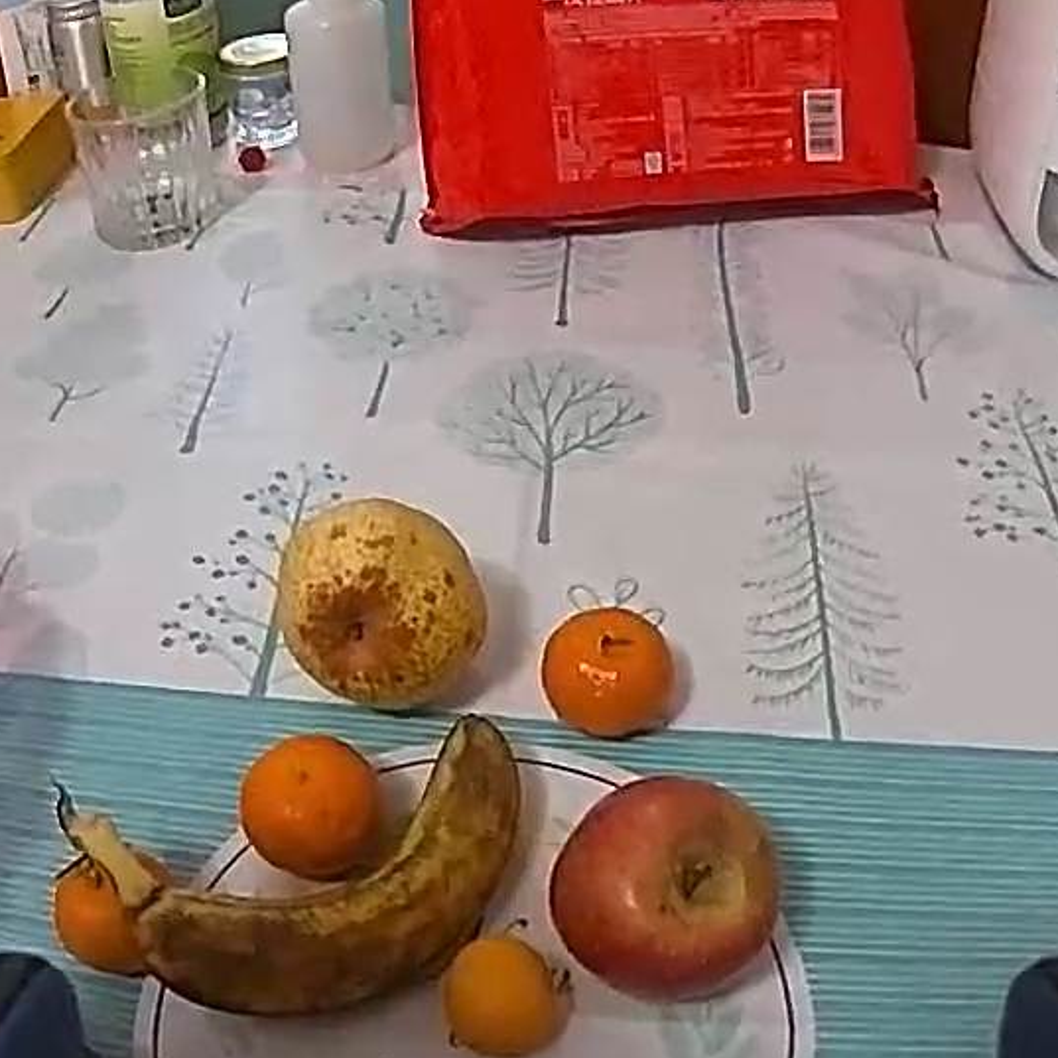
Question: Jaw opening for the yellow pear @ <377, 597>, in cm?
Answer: The physical width of the yellow pear @ <377, 597> comes out to 6.8 centimeters.

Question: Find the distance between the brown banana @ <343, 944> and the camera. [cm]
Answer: In camera coordinates, the brown banana @ <343, 944> has a depth of 32.9 centimeters.

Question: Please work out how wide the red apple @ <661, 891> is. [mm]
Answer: Width-wise, the red apple @ <661, 891> comes in at 63 millimeters.

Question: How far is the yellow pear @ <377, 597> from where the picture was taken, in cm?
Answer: From the viewpoint of this photo, the yellow pear @ <377, 597> is 38.3 centimeters away.

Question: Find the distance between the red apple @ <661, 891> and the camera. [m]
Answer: The z-distance from the camera to the red apple @ <661, 891> is 0.319 meters.

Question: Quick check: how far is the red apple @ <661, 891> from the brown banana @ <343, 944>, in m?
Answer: As the crow flies, the red apple @ <661, 891> to the brown banana @ <343, 944> is 0.091 meters.

